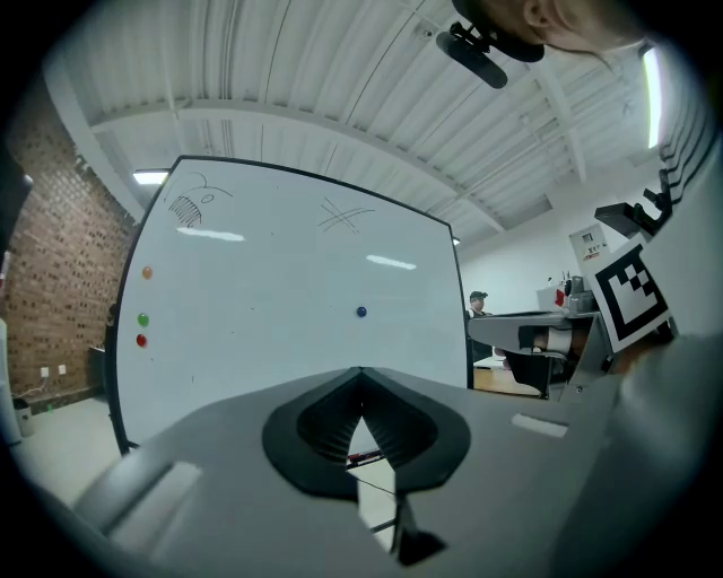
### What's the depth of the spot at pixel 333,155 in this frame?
Its depth is about 166.3 cm.

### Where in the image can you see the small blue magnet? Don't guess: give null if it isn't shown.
363,313

